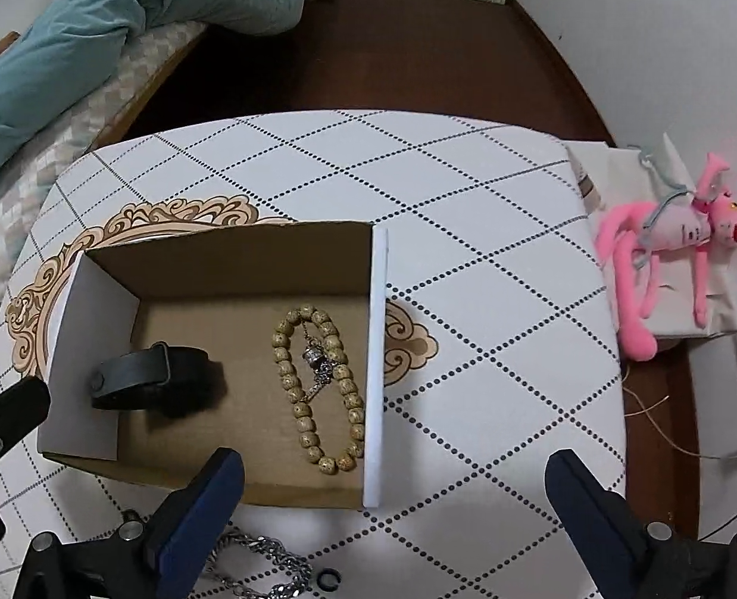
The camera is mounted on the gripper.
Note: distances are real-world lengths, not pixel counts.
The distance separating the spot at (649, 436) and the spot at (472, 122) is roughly 71 centimetres.
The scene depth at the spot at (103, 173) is 30 centimetres.
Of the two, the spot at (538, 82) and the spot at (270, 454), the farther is the spot at (538, 82).
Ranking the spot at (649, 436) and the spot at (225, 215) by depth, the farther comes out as the spot at (649, 436).
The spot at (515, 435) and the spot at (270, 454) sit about 14 centimetres from each other.
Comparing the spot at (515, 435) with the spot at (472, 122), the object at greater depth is the spot at (472, 122).
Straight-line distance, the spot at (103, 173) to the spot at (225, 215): 20 centimetres.
